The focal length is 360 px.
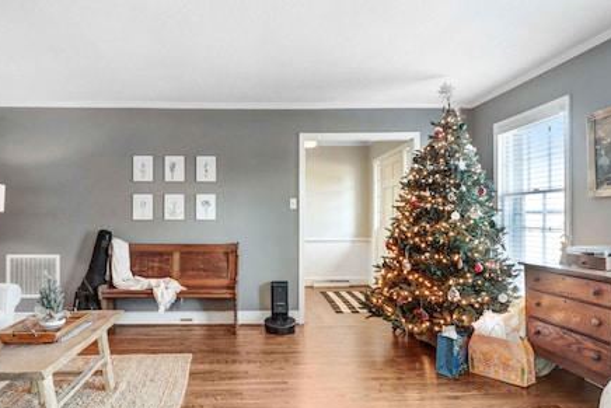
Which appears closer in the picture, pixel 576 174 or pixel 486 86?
pixel 576 174

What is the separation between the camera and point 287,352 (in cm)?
327

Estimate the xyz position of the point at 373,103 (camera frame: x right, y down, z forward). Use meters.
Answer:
(0.76, -1.16, 4.40)

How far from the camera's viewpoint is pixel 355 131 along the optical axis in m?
4.43

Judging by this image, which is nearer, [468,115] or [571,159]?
[571,159]

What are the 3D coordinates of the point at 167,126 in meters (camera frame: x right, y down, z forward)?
(-1.64, -0.90, 4.17)

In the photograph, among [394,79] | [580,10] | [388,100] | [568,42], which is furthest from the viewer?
[388,100]

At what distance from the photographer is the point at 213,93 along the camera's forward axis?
152 inches

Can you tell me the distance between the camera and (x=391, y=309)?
340 cm

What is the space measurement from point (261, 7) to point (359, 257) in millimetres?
5011

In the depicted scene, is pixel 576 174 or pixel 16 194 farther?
pixel 16 194

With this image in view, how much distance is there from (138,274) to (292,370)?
2.16 meters

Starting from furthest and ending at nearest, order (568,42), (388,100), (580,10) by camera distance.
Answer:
(388,100), (568,42), (580,10)

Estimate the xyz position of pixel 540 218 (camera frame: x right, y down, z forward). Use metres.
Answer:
(2.12, 0.14, 3.57)

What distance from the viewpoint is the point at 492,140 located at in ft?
13.7

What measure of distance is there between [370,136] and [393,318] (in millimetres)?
2115

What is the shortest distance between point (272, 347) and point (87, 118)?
331 centimetres

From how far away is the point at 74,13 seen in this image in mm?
2269

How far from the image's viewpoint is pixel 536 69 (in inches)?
139

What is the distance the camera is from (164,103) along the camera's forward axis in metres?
4.12

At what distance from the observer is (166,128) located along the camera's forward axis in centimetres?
417

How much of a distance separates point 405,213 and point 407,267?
19.5 inches

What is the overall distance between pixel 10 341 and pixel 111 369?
2.39ft
